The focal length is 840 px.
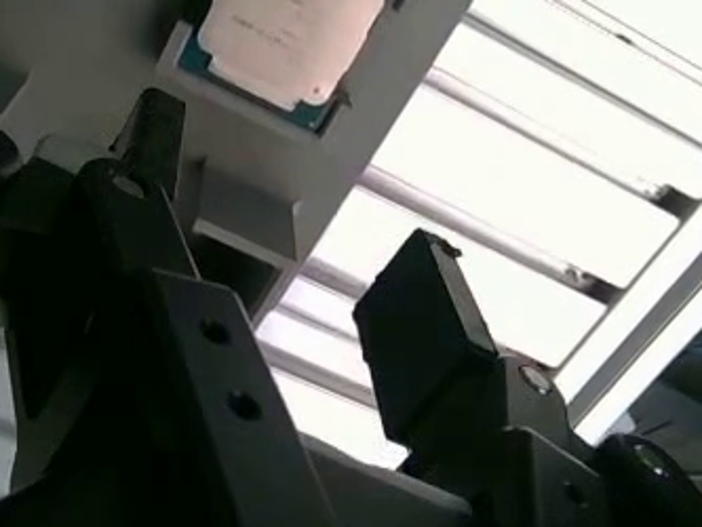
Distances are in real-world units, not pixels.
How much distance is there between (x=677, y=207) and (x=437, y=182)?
0.279 feet

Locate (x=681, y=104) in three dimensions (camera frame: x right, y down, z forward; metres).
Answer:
(0.106, -0.052, 0.284)

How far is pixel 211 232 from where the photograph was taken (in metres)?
0.236

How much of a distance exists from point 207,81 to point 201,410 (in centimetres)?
18.2

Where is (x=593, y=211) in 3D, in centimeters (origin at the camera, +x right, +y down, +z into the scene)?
(8.2, -1.8, 29.9)

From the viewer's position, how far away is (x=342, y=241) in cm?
29.3

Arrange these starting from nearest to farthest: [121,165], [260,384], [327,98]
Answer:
[260,384] < [121,165] < [327,98]

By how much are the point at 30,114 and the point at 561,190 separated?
0.178m

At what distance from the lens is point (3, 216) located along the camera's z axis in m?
0.098

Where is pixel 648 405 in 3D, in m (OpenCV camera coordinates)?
(0.465, 0.225, 1.400)

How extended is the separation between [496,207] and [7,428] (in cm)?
20.5

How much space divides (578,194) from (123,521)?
0.815 ft

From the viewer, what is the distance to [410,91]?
0.862 feet

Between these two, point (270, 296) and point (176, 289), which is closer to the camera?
point (176, 289)

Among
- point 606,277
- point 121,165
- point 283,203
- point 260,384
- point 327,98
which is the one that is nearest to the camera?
point 260,384

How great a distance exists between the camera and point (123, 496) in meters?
0.073

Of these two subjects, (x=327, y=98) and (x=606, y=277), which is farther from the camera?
(x=606, y=277)

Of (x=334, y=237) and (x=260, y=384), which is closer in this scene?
(x=260, y=384)

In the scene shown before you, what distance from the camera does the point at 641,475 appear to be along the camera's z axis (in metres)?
0.113

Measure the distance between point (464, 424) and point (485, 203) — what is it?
0.181m

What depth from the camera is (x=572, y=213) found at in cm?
29.9

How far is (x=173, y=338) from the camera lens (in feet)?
0.265

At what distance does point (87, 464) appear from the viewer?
7.6 centimetres
